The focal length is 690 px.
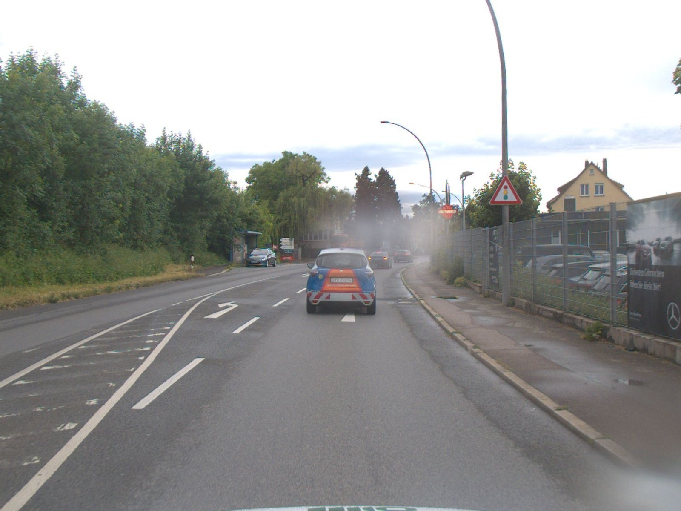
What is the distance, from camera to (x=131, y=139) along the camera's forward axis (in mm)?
34796

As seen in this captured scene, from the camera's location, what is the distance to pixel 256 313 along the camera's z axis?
53.6 feet

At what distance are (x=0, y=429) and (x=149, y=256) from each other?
31269 mm

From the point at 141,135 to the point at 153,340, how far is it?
26.2 meters

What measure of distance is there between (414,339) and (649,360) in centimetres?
407

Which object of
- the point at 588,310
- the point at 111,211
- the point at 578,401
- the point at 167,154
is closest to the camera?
the point at 578,401

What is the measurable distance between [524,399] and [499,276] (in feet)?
43.8

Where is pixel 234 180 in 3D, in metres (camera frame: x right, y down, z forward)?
(-9.61, -6.43, 61.96)

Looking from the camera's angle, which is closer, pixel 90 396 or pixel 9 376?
pixel 90 396

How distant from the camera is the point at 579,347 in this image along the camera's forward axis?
1037 cm

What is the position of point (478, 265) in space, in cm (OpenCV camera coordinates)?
(498, 34, 2487)

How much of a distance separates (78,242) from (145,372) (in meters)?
22.3

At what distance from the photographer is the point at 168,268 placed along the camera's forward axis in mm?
38442

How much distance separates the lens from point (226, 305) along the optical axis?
59.8ft

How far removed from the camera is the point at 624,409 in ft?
21.1

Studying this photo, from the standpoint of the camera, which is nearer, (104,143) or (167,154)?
(104,143)

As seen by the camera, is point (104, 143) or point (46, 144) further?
point (104, 143)

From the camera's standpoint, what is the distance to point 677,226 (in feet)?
29.5

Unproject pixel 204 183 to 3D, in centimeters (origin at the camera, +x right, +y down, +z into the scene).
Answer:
(-947, -476, 4758)

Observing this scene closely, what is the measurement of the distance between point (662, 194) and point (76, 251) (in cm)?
2439

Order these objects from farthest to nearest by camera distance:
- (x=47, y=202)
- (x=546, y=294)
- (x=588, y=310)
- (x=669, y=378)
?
1. (x=47, y=202)
2. (x=546, y=294)
3. (x=588, y=310)
4. (x=669, y=378)

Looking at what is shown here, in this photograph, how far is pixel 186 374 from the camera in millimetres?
8344

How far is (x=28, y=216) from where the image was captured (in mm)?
23441
